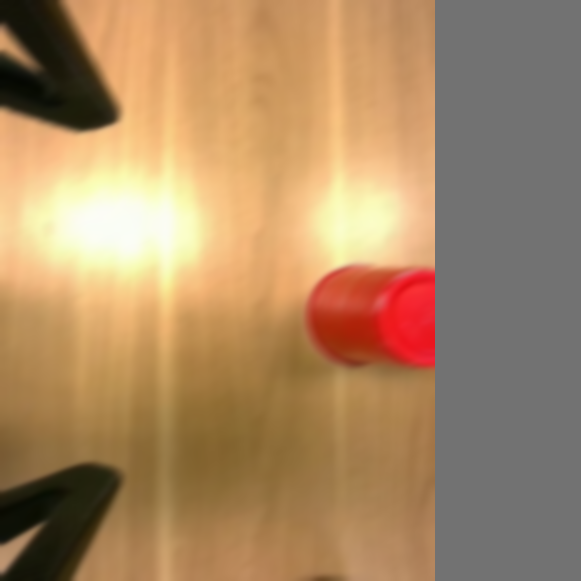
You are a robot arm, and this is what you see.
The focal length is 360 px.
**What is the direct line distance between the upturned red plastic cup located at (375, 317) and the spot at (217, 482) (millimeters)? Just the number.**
213

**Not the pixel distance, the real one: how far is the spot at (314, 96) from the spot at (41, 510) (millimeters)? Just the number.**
377

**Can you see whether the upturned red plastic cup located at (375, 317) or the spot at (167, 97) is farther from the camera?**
spot at (167, 97)

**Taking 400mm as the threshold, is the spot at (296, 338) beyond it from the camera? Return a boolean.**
False

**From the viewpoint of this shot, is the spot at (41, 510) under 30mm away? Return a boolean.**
False

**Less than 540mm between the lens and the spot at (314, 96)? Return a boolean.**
True

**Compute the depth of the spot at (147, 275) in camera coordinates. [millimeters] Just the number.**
331

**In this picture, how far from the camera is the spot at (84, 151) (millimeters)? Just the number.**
334

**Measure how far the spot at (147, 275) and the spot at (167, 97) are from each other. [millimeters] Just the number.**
171

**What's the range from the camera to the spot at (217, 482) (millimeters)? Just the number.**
326

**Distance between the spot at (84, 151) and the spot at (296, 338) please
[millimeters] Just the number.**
267

